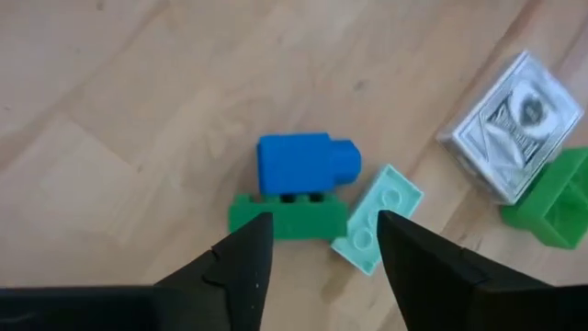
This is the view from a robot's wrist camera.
Q1. Would the card pack be in the half of this photo touching the neighbouring image if the neighbour went on the left? Answer in JSON.
A1. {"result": "no"}

Q2. If the picture were gradually cropped from its right side, which of the card pack or the blue brick at column 303, row 165 would survive longer? Answer in JSON.
A2. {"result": "the blue brick"}

Q3. If fog creeps into the image from the top edge, which of the card pack or the green brick at column 287, row 218 is swallowed first? Answer in JSON.
A3. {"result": "the card pack"}

